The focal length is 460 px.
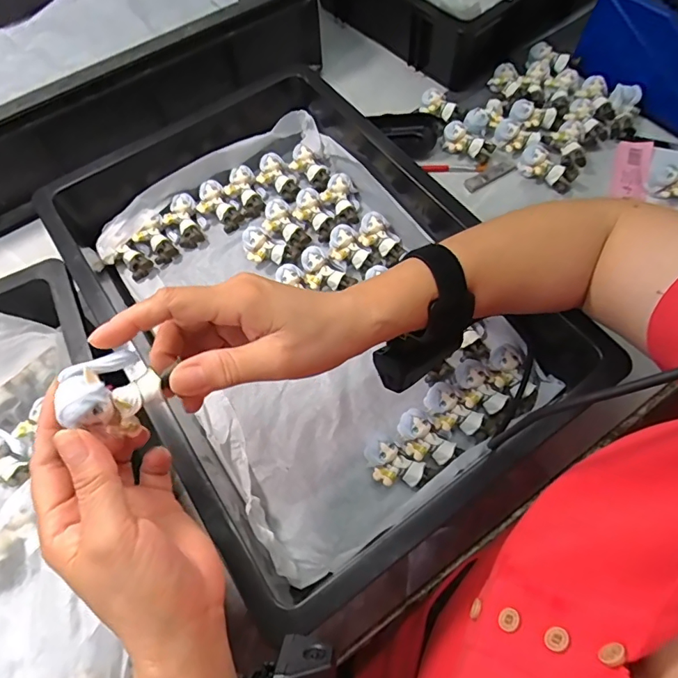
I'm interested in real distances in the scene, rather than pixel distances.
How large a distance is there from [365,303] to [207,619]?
0.606 ft

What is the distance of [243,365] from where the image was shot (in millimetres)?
243

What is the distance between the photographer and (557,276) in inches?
11.78

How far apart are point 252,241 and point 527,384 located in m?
0.300

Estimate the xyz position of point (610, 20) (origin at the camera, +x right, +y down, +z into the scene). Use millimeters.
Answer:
(267, -313, 450)

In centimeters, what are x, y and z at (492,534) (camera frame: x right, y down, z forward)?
(12.7, 16.2, 37.9)

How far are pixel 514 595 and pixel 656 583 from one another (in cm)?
7.0

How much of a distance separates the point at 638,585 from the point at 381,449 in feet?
0.636

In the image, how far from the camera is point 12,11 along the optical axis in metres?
0.693

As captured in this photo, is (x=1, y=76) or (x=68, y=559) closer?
(x=68, y=559)

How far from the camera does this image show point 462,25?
1.567 feet

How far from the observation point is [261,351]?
0.245 meters

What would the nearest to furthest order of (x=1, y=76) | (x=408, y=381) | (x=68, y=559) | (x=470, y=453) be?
(x=68, y=559)
(x=408, y=381)
(x=470, y=453)
(x=1, y=76)

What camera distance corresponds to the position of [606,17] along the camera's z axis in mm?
454

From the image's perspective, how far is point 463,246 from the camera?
12.11 inches

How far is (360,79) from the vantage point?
0.616 meters

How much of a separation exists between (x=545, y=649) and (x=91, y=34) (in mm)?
829

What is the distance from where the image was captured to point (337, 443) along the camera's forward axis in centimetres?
40.2

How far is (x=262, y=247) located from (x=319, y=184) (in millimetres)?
107

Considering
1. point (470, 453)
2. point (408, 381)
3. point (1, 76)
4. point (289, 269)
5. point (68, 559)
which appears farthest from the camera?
point (1, 76)

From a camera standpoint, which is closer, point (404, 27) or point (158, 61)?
point (158, 61)

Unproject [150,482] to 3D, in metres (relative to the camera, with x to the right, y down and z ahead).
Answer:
(-0.111, 0.084, 0.268)

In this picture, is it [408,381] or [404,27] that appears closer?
[408,381]
